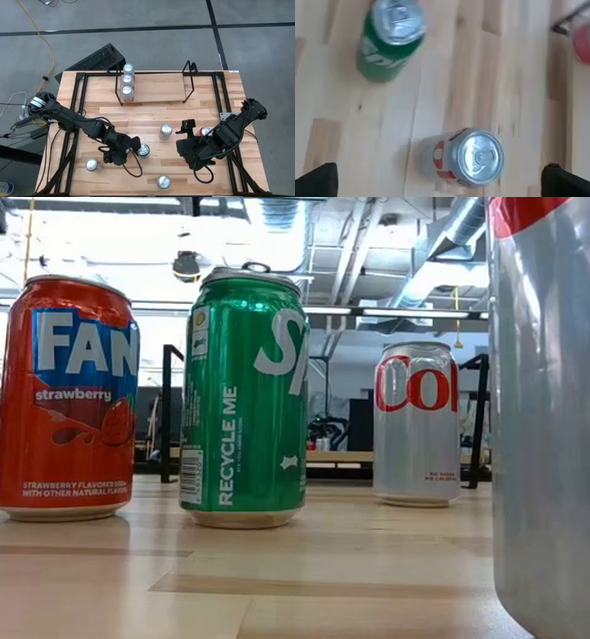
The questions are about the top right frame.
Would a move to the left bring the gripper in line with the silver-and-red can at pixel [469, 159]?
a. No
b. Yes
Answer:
a. No
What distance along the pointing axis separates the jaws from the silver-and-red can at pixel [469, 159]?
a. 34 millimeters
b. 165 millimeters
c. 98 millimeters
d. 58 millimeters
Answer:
b. 165 millimeters
